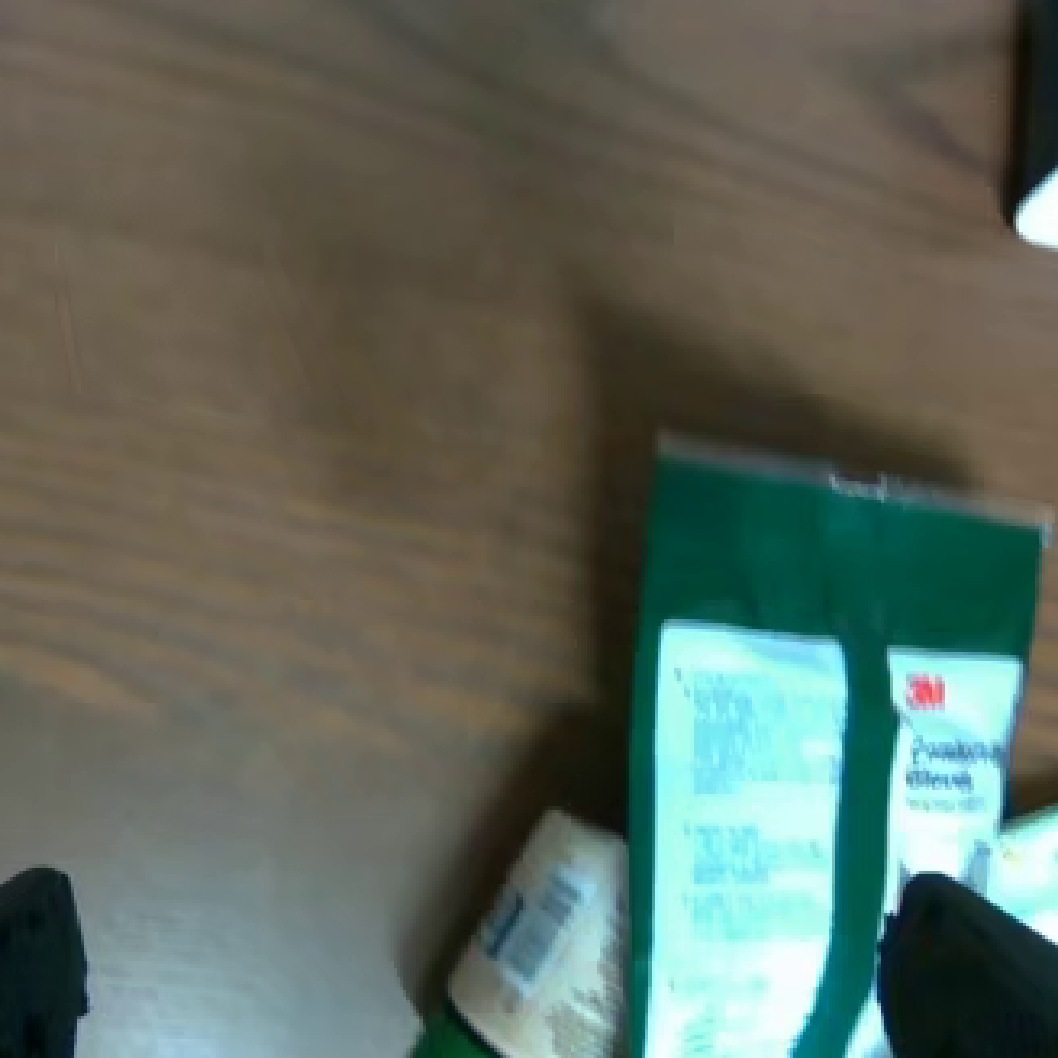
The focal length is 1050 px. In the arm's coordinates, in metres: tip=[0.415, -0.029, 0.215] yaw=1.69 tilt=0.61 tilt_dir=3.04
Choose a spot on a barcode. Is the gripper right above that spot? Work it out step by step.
Barcode: pixel (527, 943)
Spot straight below the gripper: (355, 775)
Gap right in the image ≈ 0.041 m
Gap up in the image ≈ -0.038 m
Image right, in the arm's axes = (cos(yaw), sin(yaw)) = (cos(1.69), sin(1.69)) = (-0.119, 0.993)
Image up, in the arm's axes = (-sin(yaw), cos(yaw)) = (-0.993, -0.119)
Move = gap right · image right + gap up · image up = 0.041 · (-0.119, 0.993) + (-0.038) · (-0.993, -0.119) = (0.033, 0.045) m
Goal = tip + move = (0.415, -0.029) + (0.033, 0.045) = (0.448, 0.016) m
Length of the move = √(0.033² + 0.045²) = 0.056 m
Lined up (within 0.02 m)? 0.056 ≥ 0.02, so no
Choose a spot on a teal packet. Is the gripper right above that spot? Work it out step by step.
Teal packet: pixel (837, 591)
Spot straight below the gripper: (355, 775)
Gap right in the image ≈ 0.117 m
Gap up in the image ≈ 0.050 m
Image right, in the arm's axes = (cos(yaw), sin(yaw)) = (cos(1.69), sin(1.69)) = (-0.119, 0.993)
Image up, in the arm's axes = (-sin(yaw), cos(yaw)) = (-0.993, -0.119)
Move = gap right · image right + gap up · image up = 0.117 · (-0.119, 0.993) + 0.050 · (-0.993, -0.119) = (-0.064, 0.110) m
Goal = tip + move = (0.415, -0.029) + (-0.064, 0.110) = (0.351, 0.081) m
Length of the move = √((-0.064)² + 0.110²) = 0.127 m
Lined up (within 0.02 m)? 0.127 ≥ 0.02, so no
